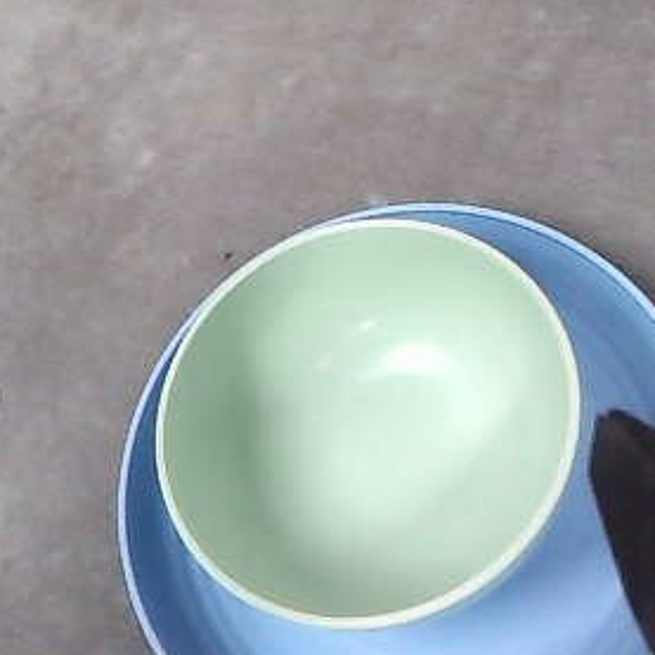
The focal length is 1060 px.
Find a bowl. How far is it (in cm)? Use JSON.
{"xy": [372, 396], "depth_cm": 39.2}
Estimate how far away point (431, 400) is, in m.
0.381
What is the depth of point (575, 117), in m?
0.431
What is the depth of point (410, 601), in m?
0.327
